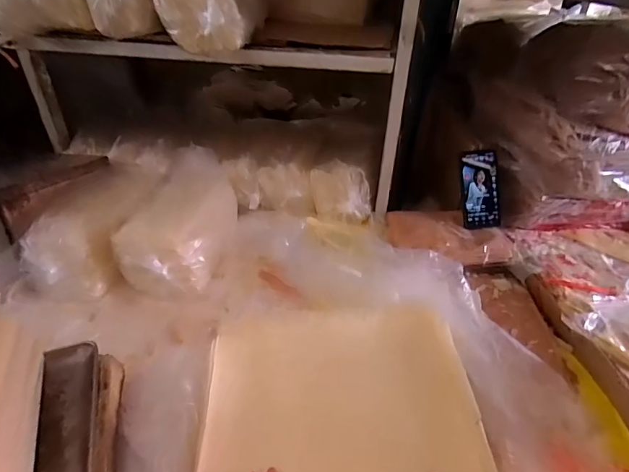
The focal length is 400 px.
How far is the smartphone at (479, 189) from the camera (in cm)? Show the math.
Edge pixels: (477, 150), (481, 228)
Physical span across the line of sight ≈ 15.8 cm
Span in pixels = √((481 - 477)² + (228 - 150)²) = 78 px
Distance from the camera = focal length × physical span / span in pixels = 400 × 15.8 / 78 = 81.0 cm
